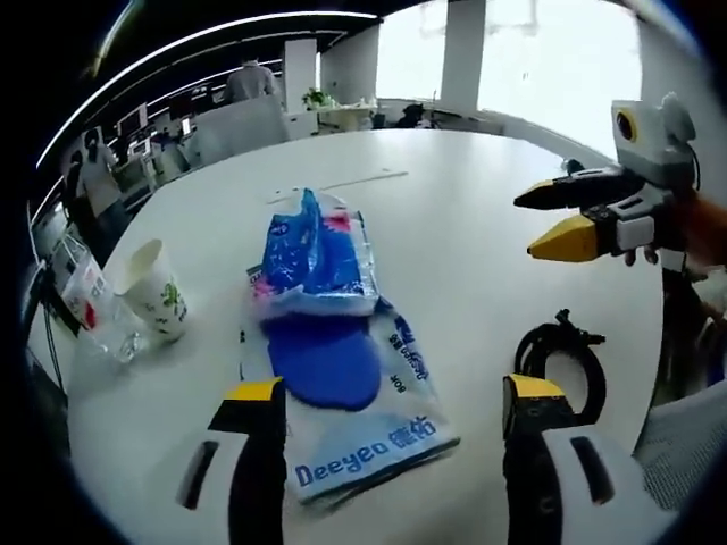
is point (x=422, y=414) more distant from the lens than point (x=485, y=90)
Write 1 for yes and 0 for no.
Answer:
0
What's the camera depth reading for point (x=515, y=285) in inches?
Answer:
9.5 inches
Depth estimate for the white desk at (x=453, y=228), please. Answer in inches.
Answer:
12.5 inches
